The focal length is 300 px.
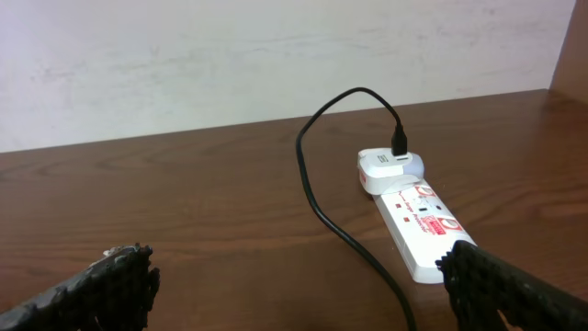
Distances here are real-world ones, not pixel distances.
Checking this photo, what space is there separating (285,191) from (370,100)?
0.32 metres

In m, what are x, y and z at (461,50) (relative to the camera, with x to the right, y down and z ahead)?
(0.329, -0.220, 0.571)

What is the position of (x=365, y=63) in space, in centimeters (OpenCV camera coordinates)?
(14.2, -19.3, 57.3)

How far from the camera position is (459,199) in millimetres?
360

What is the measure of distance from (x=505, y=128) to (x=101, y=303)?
0.59 m

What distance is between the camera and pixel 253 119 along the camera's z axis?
61.6 cm

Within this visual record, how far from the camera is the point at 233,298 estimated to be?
10.88 inches

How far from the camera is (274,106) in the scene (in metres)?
0.60

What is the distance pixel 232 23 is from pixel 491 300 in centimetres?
55.2

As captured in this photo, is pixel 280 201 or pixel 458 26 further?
pixel 458 26

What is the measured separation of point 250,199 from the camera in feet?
1.32

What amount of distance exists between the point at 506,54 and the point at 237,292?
654 millimetres

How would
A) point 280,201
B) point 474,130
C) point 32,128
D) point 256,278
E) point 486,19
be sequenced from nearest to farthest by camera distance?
point 256,278 < point 280,201 < point 474,130 < point 486,19 < point 32,128

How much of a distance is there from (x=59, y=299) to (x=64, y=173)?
23.62 inches

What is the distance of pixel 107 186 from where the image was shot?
483 mm

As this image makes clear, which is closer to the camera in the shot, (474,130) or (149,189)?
(149,189)

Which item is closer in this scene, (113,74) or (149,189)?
(149,189)

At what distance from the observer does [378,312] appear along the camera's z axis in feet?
0.81

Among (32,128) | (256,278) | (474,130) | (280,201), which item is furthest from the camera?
(32,128)

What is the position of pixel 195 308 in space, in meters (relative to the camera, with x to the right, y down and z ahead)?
(-0.088, 0.132, 0.272)

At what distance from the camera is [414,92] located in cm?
60.8

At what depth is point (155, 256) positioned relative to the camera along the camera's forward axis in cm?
33.4

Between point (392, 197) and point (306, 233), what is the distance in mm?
105
